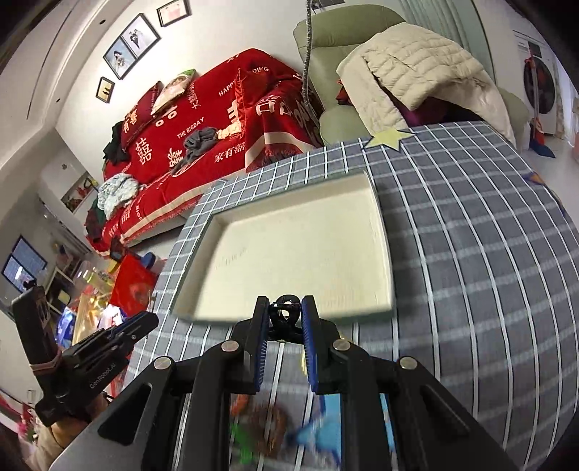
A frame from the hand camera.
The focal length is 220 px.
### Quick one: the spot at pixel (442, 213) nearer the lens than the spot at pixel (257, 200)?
Yes

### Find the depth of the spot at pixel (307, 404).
0.173m

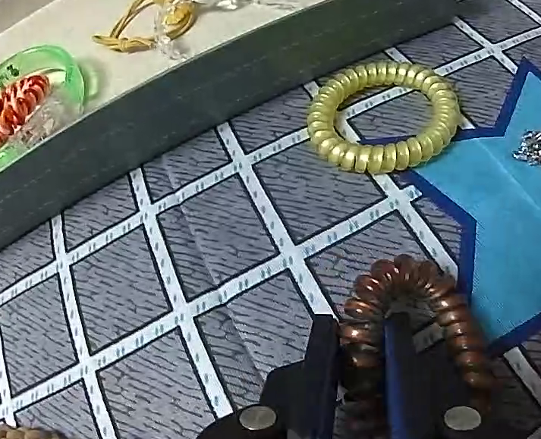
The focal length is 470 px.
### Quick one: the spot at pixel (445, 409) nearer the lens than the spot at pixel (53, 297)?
Yes

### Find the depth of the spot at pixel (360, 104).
0.175m

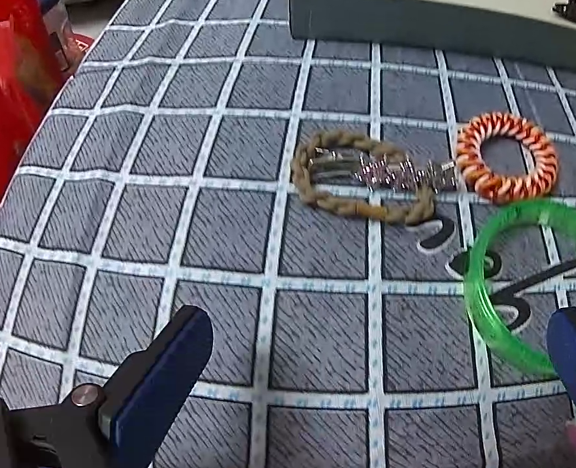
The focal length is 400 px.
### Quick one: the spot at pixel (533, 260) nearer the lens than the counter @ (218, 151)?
Yes

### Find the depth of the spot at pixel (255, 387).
0.134m

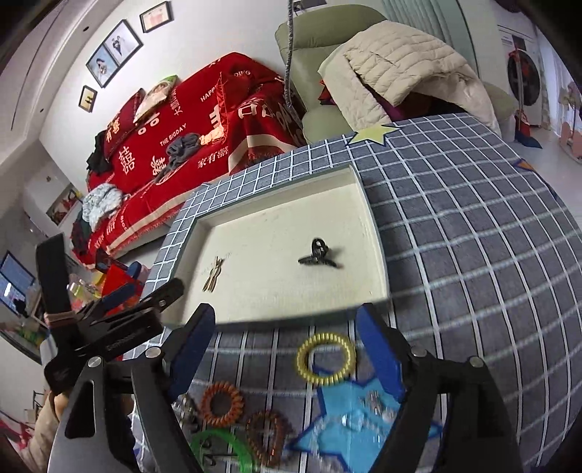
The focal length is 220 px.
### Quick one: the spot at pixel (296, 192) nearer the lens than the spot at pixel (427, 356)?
No

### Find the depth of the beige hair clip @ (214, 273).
0.322m

